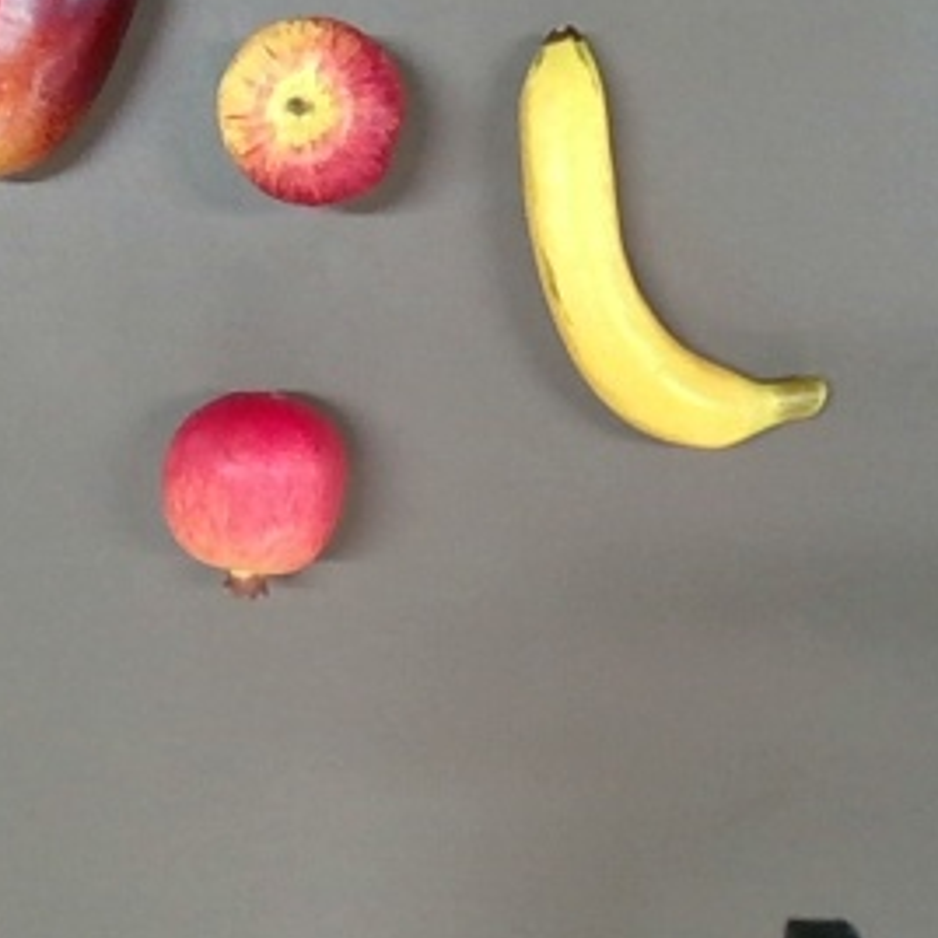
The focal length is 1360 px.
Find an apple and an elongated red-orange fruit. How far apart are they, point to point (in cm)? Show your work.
Apple: pixel (309, 103), depth ≈ 51.8 cm
Elongated red-orange fruit: pixel (40, 8), depth ≈ 52.3 cm
Gap across the image ≈ 11.2 cm
Depth gap = 52.3 − 51.8 = 0.5 cm
Distance = √(gap across the image² + depth gap²) = √(11.2² + 0.5²) = 11.2 cm
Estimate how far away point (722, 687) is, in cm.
62.7
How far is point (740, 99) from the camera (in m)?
0.571
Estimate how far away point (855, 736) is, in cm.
62.9
